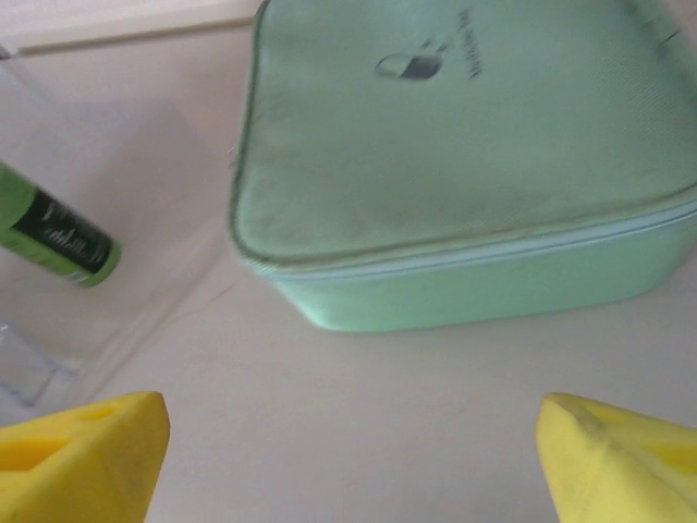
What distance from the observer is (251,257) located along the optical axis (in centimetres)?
20.0

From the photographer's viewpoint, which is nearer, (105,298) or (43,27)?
(105,298)

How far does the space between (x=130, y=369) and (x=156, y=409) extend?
24.5 centimetres

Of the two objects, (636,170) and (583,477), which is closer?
(583,477)

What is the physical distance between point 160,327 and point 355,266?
194 mm

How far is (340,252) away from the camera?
187 mm

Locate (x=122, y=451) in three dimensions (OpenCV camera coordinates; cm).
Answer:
(-4.1, 3.4, 7.7)

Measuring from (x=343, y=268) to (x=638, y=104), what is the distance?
0.14 metres

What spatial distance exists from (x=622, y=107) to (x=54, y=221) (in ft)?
1.16

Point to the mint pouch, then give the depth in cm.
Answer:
(468, 163), 19.2 cm

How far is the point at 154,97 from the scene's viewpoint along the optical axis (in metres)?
0.47

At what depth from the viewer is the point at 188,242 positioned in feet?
1.13

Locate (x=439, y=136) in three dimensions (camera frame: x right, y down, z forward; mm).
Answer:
(45, -60, 206)

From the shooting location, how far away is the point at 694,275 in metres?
0.22

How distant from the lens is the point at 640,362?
21.1 cm

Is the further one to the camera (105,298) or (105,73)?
(105,73)

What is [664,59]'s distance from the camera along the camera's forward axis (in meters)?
0.19

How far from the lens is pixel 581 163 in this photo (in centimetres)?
17.4
